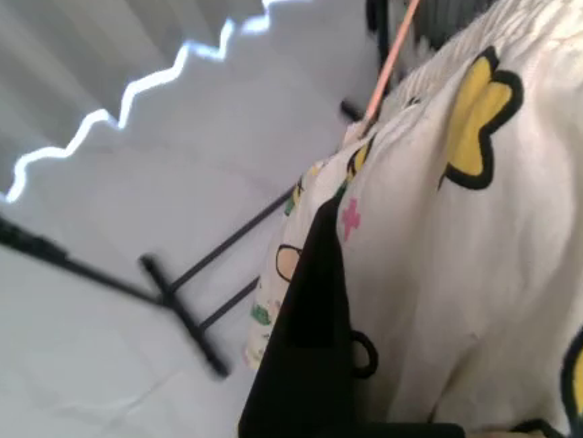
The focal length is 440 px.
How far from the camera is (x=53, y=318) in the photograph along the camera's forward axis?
45.66 inches

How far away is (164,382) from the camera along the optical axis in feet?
3.470

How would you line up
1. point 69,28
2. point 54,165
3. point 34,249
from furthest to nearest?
point 54,165, point 69,28, point 34,249

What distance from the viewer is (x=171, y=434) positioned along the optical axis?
1008mm

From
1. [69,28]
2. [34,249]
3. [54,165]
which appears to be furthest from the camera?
[54,165]

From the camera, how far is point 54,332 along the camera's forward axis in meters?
1.145

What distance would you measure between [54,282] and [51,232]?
15.3cm

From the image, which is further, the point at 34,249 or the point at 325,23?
the point at 325,23

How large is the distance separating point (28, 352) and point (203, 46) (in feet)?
3.224

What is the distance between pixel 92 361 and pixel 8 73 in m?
0.707

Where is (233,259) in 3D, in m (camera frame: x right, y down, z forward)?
(-0.149, 0.107, 1.165)

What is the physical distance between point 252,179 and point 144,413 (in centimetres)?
64.3

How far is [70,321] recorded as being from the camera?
1150 mm

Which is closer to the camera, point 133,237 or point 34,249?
point 34,249

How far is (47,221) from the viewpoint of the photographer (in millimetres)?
1279

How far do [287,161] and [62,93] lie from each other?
62.0 cm

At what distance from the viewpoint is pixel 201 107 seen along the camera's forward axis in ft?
4.449

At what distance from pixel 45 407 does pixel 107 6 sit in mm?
962

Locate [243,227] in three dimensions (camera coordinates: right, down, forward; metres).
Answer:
(-0.128, 0.023, 1.198)

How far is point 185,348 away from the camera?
1.082 metres

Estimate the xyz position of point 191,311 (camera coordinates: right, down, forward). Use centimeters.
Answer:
(-24.9, 23.5, 112.4)

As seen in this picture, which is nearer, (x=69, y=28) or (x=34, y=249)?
(x=34, y=249)

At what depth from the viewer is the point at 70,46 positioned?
111.3cm
